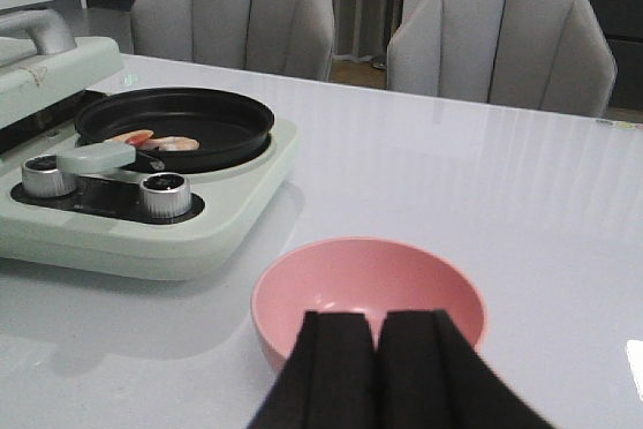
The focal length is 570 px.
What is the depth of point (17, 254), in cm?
38.3
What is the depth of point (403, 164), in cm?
65.2
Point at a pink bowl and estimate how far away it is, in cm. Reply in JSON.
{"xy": [372, 277], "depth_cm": 38.9}
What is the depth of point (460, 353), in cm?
9.3
